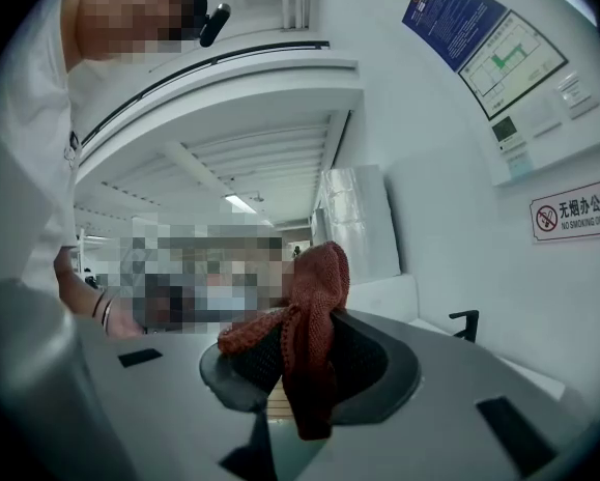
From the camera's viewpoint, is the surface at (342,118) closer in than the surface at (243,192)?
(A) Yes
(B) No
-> (A) Yes
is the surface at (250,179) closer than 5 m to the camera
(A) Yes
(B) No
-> (A) Yes
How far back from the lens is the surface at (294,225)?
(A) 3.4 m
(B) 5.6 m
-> (B) 5.6 m
